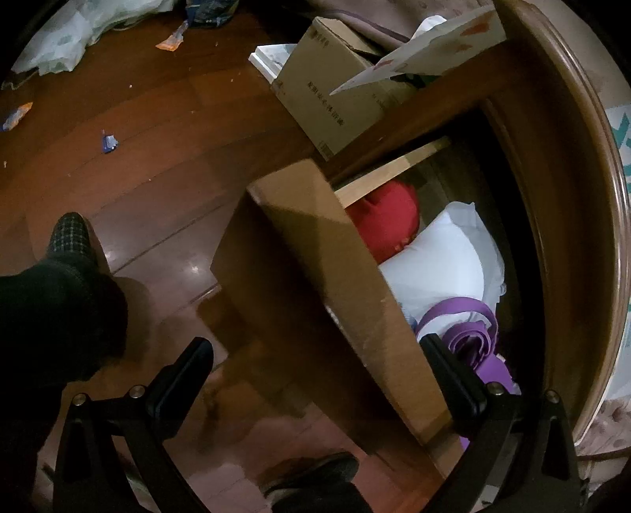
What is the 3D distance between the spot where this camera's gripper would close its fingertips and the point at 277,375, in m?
0.341

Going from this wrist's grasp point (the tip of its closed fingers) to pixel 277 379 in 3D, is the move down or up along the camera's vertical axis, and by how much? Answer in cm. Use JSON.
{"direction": "down", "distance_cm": 17.3}

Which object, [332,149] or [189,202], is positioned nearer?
[189,202]

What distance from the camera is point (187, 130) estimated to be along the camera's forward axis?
0.371 metres

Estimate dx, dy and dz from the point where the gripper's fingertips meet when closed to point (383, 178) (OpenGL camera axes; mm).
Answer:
(43, 90, -8)

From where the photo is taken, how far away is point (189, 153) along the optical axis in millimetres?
372

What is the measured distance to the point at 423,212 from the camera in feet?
0.846

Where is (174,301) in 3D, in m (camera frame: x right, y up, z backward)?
(-0.228, -0.055, -0.348)

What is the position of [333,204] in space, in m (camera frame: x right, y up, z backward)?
(0.005, 0.016, -0.058)

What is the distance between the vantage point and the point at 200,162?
383mm

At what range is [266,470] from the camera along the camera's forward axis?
1.254ft

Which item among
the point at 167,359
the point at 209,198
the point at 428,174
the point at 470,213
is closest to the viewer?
the point at 470,213

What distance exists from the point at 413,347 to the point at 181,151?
47.4 centimetres

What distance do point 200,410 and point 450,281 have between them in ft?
1.410

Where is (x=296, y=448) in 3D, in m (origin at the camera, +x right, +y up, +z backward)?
(-0.039, -0.389, -0.421)

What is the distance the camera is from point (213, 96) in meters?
0.398

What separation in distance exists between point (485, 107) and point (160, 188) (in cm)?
45.3

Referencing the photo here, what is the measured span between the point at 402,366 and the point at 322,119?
1.672 ft

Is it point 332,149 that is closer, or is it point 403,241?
point 403,241

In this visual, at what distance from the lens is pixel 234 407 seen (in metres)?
0.374

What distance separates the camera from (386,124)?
0.180 m

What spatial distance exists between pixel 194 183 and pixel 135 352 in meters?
0.311

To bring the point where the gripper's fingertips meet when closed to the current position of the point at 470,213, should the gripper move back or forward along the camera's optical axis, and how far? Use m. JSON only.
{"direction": "forward", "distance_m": 0.026}

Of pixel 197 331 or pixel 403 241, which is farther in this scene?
pixel 197 331

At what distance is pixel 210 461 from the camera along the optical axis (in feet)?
1.088

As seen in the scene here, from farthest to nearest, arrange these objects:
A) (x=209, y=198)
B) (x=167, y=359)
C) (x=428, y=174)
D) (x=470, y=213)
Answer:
(x=209, y=198)
(x=167, y=359)
(x=428, y=174)
(x=470, y=213)

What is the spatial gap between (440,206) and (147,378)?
20.35 inches
